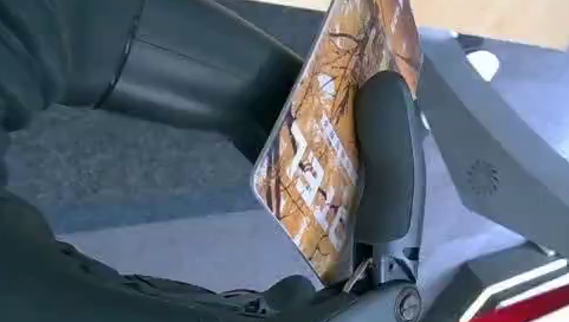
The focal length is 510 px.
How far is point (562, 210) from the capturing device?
99.8 cm

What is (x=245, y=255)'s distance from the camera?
195.8 cm

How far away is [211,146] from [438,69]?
658 mm

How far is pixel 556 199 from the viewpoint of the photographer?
3.307ft

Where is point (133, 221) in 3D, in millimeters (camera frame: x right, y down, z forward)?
(-427, 175, 1571)

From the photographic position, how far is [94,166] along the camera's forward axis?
53.61 inches

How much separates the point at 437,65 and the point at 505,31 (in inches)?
34.67

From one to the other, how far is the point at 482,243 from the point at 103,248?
2.111 metres

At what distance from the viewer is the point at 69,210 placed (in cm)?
142.7

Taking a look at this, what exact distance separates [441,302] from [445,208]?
1.057 meters

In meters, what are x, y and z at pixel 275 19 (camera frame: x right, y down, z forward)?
(-0.018, -0.334, 1.222)

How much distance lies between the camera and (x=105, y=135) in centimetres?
130.4

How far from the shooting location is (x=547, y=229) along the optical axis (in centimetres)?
103.2

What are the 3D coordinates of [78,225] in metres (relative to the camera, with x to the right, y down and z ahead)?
(-0.541, 0.172, 1.480)

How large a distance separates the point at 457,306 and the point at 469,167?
2113mm

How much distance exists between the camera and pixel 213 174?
157.4 cm

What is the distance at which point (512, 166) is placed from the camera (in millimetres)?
1092
